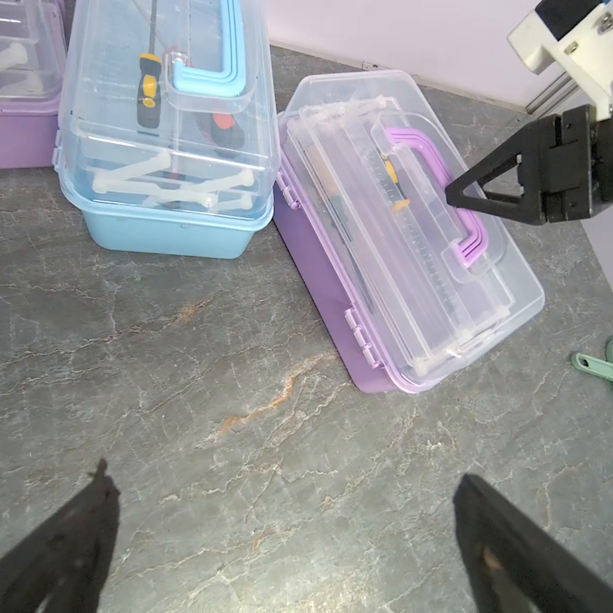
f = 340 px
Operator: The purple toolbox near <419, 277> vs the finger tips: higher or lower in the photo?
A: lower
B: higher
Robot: B
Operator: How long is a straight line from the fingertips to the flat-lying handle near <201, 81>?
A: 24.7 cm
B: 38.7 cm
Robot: A
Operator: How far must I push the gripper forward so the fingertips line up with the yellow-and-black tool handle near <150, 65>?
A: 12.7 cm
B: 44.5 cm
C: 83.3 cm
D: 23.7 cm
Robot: D
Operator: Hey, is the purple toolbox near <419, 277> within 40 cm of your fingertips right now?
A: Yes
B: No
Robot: A
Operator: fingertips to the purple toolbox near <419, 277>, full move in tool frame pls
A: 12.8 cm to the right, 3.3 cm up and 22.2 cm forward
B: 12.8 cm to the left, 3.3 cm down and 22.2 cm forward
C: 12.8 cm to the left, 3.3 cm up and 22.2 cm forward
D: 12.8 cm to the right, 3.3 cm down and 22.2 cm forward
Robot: D
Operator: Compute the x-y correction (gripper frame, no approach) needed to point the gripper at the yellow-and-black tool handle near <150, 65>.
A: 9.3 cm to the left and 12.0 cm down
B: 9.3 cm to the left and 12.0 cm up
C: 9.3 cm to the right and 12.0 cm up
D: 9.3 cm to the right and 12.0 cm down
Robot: B
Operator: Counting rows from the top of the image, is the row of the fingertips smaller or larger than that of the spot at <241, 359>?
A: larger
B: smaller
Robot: A
